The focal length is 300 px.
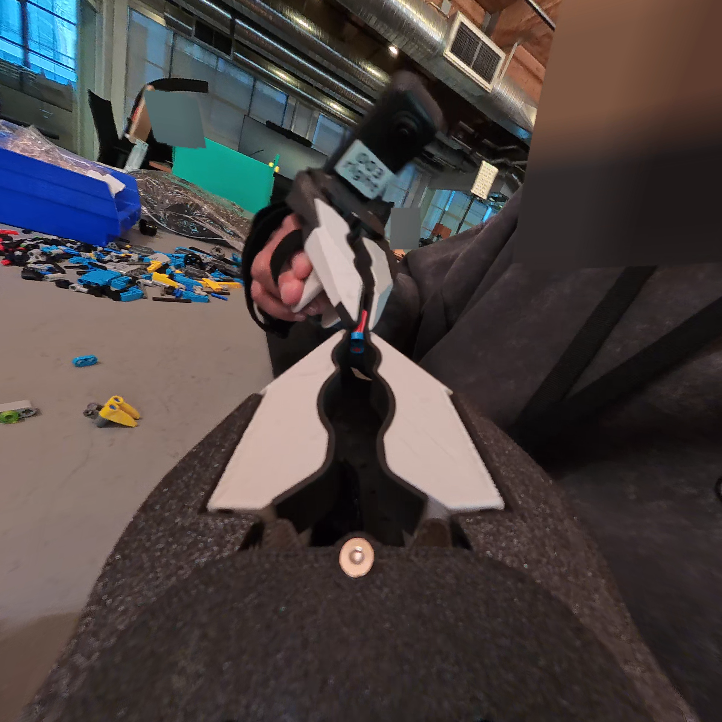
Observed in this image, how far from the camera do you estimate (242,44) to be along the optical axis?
489.4 centimetres

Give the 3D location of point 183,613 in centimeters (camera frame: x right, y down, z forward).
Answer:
(-2.6, 3.7, 4.5)

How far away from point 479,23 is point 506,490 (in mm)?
5167

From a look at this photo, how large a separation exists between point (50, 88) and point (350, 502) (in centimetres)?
734.5

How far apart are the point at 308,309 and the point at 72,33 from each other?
24.504 ft

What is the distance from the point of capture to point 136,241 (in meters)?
0.585

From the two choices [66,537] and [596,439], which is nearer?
[66,537]

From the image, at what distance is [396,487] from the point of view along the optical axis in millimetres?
70

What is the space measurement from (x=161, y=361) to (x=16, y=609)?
0.205 metres

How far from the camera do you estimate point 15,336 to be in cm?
25.4

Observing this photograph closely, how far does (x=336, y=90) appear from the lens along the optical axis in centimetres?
481.2

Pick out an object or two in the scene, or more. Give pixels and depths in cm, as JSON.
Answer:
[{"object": "red pin", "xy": [363, 321], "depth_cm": 15.6}, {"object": "blue bin", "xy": [58, 195], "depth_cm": 44.2}]

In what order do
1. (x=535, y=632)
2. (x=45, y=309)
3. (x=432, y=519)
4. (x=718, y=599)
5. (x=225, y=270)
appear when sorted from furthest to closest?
(x=225, y=270)
(x=45, y=309)
(x=718, y=599)
(x=432, y=519)
(x=535, y=632)

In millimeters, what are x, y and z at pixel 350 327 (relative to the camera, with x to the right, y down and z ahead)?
(-5, -17, 152)

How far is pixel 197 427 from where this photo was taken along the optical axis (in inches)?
9.37

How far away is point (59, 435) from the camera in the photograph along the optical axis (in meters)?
0.193

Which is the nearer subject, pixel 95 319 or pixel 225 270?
pixel 95 319

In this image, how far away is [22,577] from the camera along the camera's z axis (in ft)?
0.431
